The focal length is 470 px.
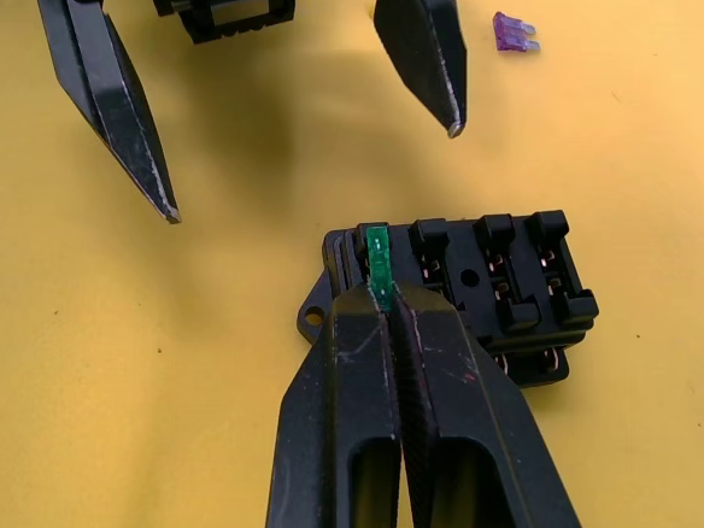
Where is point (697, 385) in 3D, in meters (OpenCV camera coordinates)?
(0.109, 0.038, 0.152)

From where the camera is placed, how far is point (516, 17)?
210mm

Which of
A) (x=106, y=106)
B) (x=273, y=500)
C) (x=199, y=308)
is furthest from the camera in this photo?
(x=199, y=308)

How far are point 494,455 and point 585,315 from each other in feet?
0.27

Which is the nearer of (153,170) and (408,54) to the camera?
(153,170)

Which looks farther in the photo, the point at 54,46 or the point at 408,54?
the point at 408,54

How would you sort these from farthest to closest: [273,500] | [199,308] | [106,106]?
[199,308] > [106,106] > [273,500]

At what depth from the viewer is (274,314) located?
0.14 m

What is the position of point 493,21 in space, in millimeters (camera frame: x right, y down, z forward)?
(61, -104, 204)

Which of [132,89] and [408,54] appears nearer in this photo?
[132,89]

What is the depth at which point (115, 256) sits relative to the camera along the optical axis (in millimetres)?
138

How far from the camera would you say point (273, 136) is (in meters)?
0.16

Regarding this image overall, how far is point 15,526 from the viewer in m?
0.11

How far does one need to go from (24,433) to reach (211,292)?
0.06 meters

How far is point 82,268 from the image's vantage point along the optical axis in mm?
135

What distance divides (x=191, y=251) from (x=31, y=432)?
61 mm

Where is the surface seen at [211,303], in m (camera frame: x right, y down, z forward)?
(-0.040, 0.011, 0.137)

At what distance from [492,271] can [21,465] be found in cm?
13.0

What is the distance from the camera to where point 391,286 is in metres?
0.10

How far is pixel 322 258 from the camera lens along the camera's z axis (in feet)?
0.48

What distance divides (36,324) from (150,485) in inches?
2.09

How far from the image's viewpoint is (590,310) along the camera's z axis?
12.8 centimetres

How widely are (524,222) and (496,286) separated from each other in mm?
22
